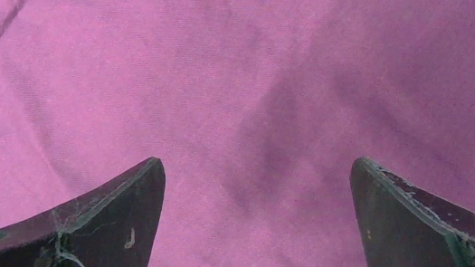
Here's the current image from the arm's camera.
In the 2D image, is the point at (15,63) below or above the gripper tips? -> above
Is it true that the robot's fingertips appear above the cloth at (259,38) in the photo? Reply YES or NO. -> NO
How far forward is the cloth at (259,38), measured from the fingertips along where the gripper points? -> 105 millimetres
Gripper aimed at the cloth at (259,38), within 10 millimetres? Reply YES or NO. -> NO
